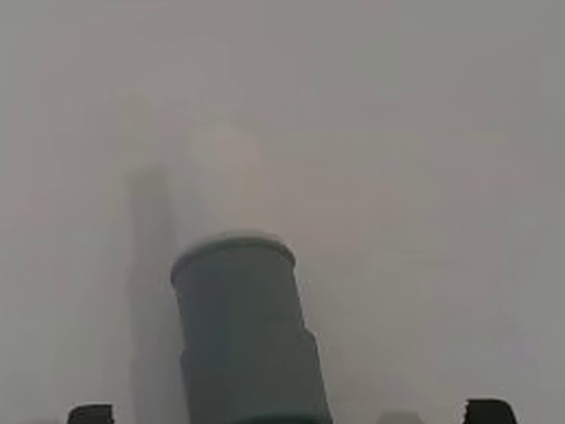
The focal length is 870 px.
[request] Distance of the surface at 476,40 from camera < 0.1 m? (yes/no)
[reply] no
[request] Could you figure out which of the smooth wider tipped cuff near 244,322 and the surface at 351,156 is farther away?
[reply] the surface at 351,156
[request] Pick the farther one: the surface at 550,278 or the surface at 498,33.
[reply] the surface at 498,33
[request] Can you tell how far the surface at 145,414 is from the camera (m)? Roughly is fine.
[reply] 0.18 m
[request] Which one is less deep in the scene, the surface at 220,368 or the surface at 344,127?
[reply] the surface at 220,368
